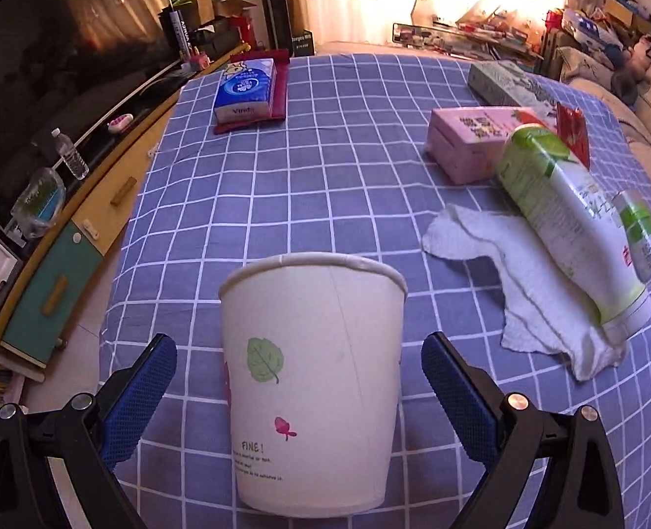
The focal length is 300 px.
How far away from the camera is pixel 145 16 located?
3.361 feet

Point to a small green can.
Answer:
(640, 236)

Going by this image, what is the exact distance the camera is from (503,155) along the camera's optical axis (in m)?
0.17

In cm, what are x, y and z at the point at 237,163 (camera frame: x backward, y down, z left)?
(-22.9, -8.2, 7.1)

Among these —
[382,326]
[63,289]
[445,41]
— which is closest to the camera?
[382,326]

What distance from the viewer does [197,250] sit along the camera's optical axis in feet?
0.60

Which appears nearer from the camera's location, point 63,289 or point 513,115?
point 513,115

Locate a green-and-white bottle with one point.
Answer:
(569, 221)

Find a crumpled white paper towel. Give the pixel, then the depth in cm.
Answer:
(515,285), 15.5 cm

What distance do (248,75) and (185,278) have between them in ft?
0.69

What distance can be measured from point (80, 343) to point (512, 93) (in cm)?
138.5

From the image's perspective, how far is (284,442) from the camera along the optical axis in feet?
0.26

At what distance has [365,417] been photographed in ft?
0.29

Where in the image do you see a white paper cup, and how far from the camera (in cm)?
[310,383], 8.7 cm

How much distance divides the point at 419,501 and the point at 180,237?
21.3 centimetres

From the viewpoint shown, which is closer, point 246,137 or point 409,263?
point 409,263

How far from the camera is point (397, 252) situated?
17.8 centimetres

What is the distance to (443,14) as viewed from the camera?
1770mm

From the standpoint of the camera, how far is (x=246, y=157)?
0.23 m

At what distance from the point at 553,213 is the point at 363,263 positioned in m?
0.14

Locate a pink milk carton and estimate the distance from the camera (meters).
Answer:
(471, 142), 0.177 meters

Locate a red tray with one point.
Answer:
(280, 88)

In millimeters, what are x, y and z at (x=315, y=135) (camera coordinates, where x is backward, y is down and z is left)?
(-246, -111, 7)
